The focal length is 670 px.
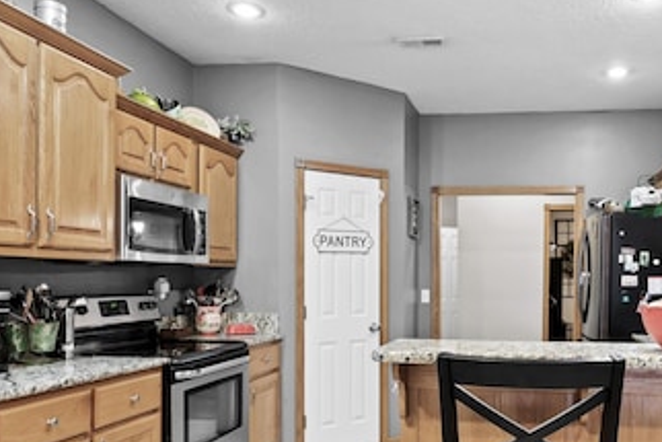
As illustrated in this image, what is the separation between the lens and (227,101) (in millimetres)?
4825

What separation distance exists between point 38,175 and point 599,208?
3.52 m

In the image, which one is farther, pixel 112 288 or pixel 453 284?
pixel 453 284

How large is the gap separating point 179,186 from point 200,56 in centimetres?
114

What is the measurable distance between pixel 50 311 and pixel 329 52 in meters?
2.28

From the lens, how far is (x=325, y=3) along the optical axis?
3.69 metres

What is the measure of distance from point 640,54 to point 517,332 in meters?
3.85

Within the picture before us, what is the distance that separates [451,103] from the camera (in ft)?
17.8

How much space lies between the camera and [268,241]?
4.61 metres

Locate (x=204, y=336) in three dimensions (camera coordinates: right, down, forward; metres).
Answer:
(-0.75, 0.72, 4.30)

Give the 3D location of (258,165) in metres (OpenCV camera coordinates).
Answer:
(-0.46, -0.36, 4.70)

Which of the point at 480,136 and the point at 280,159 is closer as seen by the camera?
the point at 280,159

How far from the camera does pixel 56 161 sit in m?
2.99

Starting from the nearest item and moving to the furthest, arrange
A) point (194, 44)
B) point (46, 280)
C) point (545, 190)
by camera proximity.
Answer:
point (46, 280), point (194, 44), point (545, 190)

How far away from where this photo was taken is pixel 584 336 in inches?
179

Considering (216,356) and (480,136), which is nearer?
(216,356)

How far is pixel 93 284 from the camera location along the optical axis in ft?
12.3

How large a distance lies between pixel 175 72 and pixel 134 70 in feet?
1.75

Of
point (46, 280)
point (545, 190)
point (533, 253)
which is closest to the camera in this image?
point (46, 280)

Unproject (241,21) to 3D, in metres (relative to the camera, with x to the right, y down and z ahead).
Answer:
(-0.47, -1.10, 4.04)

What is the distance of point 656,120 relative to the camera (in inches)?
206

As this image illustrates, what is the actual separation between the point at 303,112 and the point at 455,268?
2.50m

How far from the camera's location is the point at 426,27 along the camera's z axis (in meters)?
3.91
